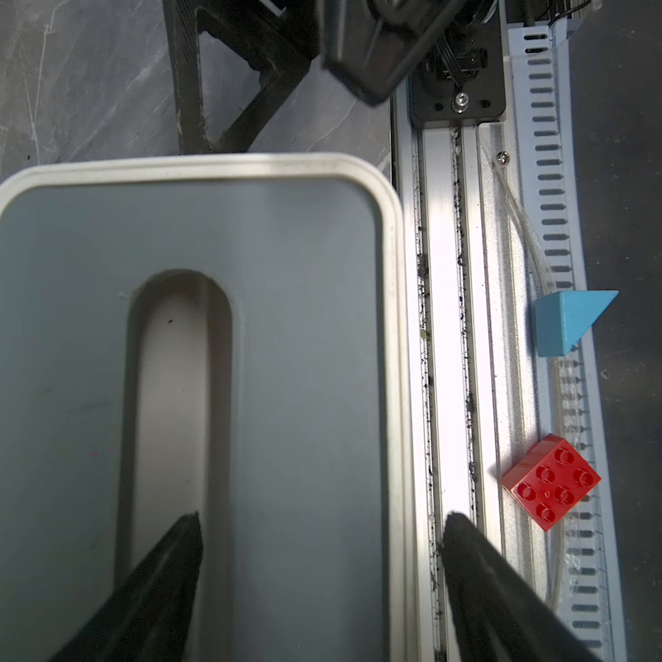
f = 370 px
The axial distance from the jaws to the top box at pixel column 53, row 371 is 2.2 cm.
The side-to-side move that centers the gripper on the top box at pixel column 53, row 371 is 7.3 cm to the left.
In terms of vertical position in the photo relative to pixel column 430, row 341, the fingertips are further down.
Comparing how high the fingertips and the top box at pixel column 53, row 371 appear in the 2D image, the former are lower.
